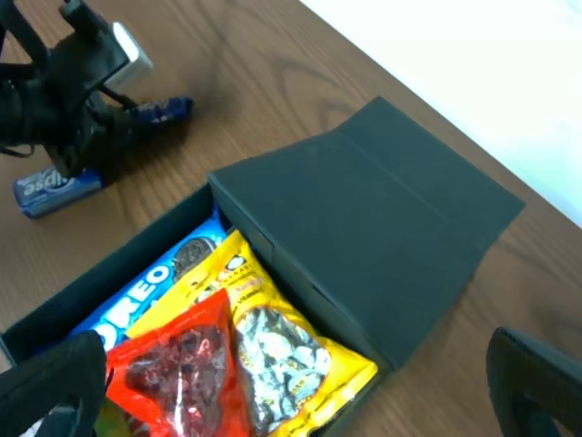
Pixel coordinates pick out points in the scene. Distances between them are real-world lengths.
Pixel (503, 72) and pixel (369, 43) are 18.7 centimetres apart.
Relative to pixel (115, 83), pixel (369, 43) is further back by 20.3 centimetres.
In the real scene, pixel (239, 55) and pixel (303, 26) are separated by 10.0 centimetres, point to point.
